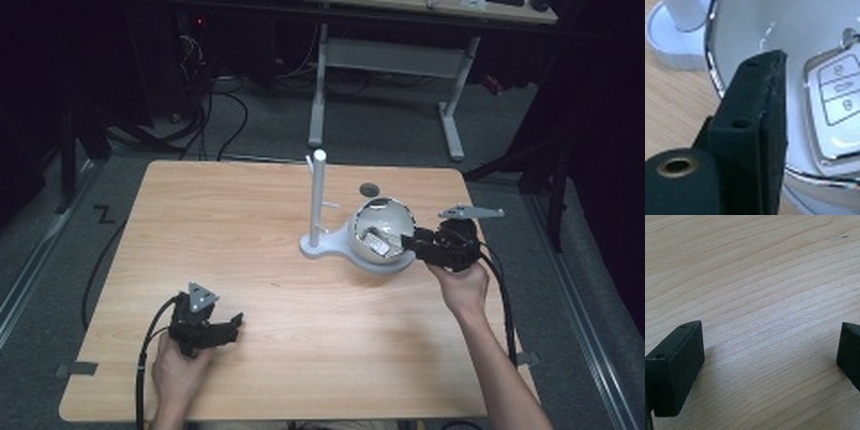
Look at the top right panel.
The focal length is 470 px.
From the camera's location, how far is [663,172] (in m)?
0.075

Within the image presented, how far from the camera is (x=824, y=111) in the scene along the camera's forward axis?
0.686 ft

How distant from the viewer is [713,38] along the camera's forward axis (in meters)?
0.181

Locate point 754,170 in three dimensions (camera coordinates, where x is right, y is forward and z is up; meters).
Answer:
(0.001, 0.079, -0.010)

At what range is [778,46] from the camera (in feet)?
0.746

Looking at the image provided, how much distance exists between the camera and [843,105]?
0.682 ft

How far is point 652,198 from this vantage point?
0.226ft

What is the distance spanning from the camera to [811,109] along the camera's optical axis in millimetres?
213

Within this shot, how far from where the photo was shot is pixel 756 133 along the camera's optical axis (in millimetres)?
79

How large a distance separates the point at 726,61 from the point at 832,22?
7.2cm

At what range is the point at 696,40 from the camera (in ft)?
0.949

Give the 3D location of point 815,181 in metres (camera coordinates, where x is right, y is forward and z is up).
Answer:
(0.022, 0.161, -0.025)

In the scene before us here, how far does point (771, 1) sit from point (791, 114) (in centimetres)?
5.3

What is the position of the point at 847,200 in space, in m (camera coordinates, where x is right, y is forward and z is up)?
(0.034, 0.165, -0.033)
